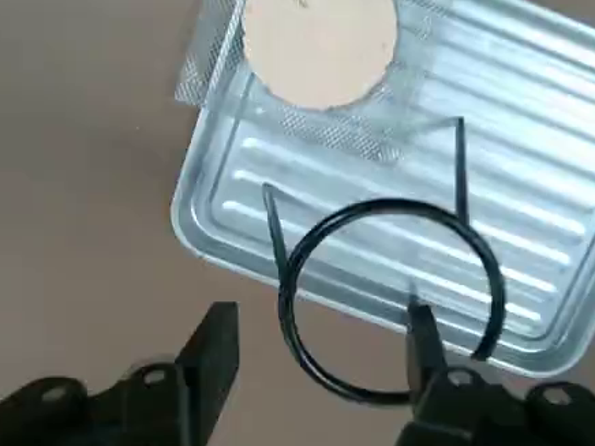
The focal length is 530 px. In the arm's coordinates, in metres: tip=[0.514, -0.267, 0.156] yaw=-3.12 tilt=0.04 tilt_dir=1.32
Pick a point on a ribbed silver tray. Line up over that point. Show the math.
Ribbed silver tray: pixel (584, 120)
Where the gripper would land: (344, 200)
Offset right in the image ≈ 0.136 m
Offset up in the image ≈ 0.046 m
Image right, in the arm's axes = (cos(yaw), sin(yaw)) = (cos(-3.12), sin(-3.12)) = (-1.000, -0.022)
Image up, in the arm's axes = (-sin(yaw), cos(yaw)) = (0.022, -1.000)
Move = offset right × image right + offset up × image up = 0.136 × (-1.000, -0.022) + 0.046 × (0.022, -1.000) = (-0.135, -0.049) m
Target = tip + move = (0.514, -0.267) + (-0.135, -0.049) = (0.379, -0.316) m
Length of the move = √((-0.135)² + (-0.049)²) = 0.144 m
Already lined up (within 0.02 m)? 0.144 ≥ 0.02, so no
